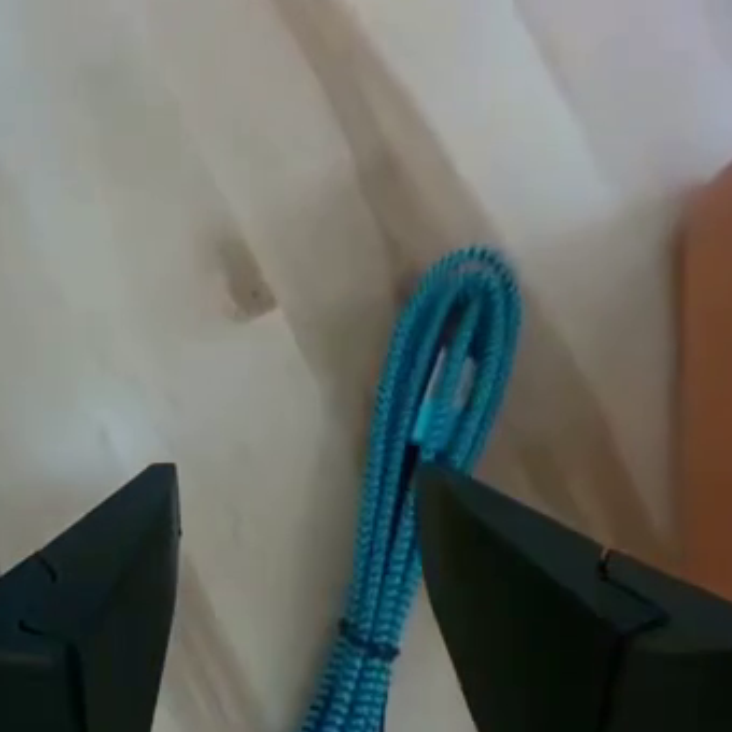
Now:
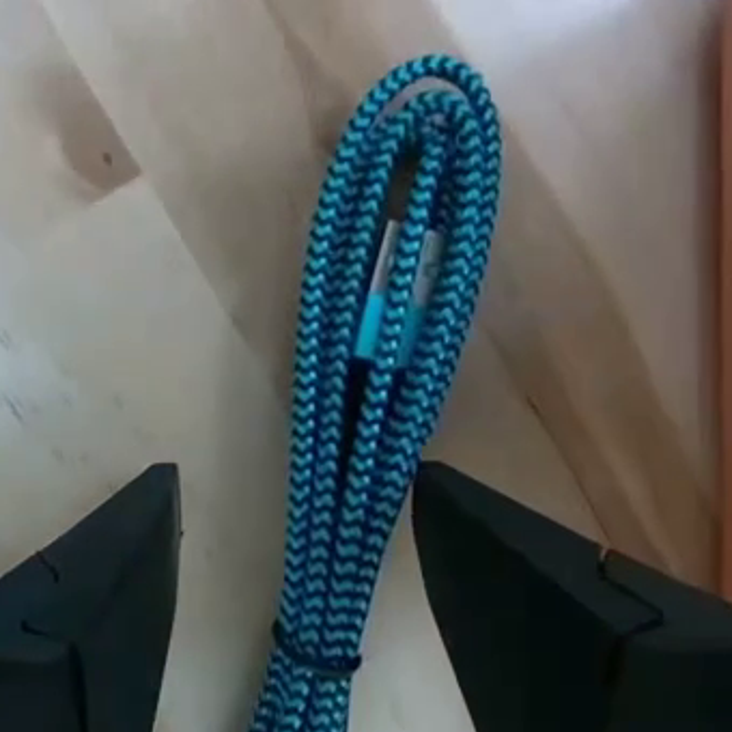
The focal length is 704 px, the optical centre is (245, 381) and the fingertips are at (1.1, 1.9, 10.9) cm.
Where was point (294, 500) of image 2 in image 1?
[361, 532]
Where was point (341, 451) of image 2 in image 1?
[397, 501]
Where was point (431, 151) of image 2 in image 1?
[470, 307]
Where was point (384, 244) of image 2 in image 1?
[437, 364]
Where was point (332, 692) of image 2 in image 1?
[376, 669]
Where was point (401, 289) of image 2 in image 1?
[447, 395]
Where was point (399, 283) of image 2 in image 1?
[445, 391]
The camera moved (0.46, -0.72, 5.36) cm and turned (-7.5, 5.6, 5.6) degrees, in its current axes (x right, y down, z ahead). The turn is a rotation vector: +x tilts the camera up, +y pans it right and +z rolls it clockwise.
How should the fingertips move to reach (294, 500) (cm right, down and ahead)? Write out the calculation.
In image 1: (361, 532)
Lens distortion: small
With the camera's turn undone = (361, 532) rotated by (7.5, -5.6, -5.6) degrees = (299, 428)
Shift in y = 428 − 500 = -72 px
Pixels from centre = 428 − 381 = 47 px
Depth = (focal length × move down − pixels from centre × move ahead) ÷ shift = (704 × (-0.72) − 47 × 5.36) ÷ (-72) = (-506.88 − 251.92) ÷ (-72) = -758.8 ÷ (-72) = 10.5 cm
Right of the camera = (x − centre x) × depth ÷ focal length = (294 − 245) × 10.5 ÷ 704 = 0.7 cm
Down from the camera = (y − centre y) × depth ÷ focal length = (500 − 381) × 10.5 ÷ 704 = 1.8 cm
Offset = (right, down, depth) − fingertips = (0.7, 1.8, 10.5) − (1.1, 1.9, 10.9) = (-0.4, -0.1, -0.4) cm
If I closed now, would that point be between the fingertips? yes
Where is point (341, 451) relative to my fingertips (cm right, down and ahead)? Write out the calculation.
In image 1: (397, 501)
Lens distortion: small
With the camera's turn undone = (397, 501) rotated by (7.5, -5.6, -5.6) degrees = (331, 395)
Shift in y = 395 − 451 = -56 px
Pixels from centre = 395 − 381 = 14 px
Depth = (focal length × move down − pixels from centre × move ahead) ÷ shift = (704 × (-0.72) − 14 × 5.36) ÷ (-56) = (-506.88 − 75.04) ÷ (-56) = -581.92 ÷ (-56) = 10.4 cm
Right of the camera = (x − centre x) × depth ÷ focal length = (341 − 245) × 10.4 ÷ 704 = 1.4 cm
Down from the camera = (y − centre y) × depth ÷ focal length = (451 − 381) × 10.4 ÷ 704 = 1.0 cm
Offset = (right, down, depth) − fingertips = (1.4, 1.0, 10.4) − (1.1, 1.9, 10.9) = (0.3, -0.9, -0.5) cm
If I closed now, would that point be between the fingertips? yes
